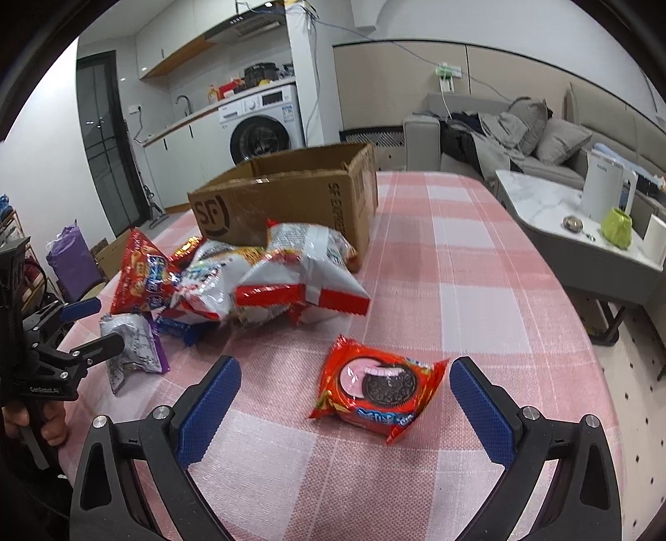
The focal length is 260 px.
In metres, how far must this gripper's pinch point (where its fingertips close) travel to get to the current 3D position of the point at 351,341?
0.03

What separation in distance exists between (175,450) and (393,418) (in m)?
0.09

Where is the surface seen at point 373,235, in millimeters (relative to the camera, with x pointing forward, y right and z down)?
(295, 35, -62)

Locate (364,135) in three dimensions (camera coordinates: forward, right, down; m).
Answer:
(2.038, 0.188, -1.398)

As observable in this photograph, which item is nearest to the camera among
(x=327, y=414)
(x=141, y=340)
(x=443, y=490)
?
(x=443, y=490)

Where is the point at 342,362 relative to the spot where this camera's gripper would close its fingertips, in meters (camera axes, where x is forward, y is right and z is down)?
(0.012, -0.002, 0.006)

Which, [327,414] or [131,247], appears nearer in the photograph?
[327,414]

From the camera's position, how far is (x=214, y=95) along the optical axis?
6.005 ft

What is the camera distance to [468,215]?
0.32 m

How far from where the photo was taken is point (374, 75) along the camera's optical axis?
1.69 meters

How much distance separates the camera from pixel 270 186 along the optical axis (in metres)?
0.20

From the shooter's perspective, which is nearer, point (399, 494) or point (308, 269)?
point (399, 494)

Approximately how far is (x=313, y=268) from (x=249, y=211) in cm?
12.0

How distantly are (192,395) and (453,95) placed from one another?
2.38 m

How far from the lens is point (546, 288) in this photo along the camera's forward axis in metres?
0.19

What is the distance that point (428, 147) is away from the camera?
126.5 centimetres

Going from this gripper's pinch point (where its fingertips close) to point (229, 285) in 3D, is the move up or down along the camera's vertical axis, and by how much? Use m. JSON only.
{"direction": "up", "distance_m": 0.039}

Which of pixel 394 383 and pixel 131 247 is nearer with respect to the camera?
pixel 394 383

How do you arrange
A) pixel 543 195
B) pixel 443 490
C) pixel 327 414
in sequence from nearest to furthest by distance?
pixel 443 490, pixel 327 414, pixel 543 195

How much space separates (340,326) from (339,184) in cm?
10.9

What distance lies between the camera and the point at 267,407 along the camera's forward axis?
0.14 metres

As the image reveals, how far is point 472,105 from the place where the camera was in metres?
1.50

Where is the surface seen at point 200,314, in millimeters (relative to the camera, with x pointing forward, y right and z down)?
(147, -93, 17)

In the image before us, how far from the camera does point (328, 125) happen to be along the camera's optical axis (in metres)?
1.68

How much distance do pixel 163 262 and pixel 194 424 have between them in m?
0.18

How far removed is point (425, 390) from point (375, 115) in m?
2.47

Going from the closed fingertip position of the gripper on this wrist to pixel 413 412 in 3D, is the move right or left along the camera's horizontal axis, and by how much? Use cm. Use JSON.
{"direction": "right", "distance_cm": 3.2}
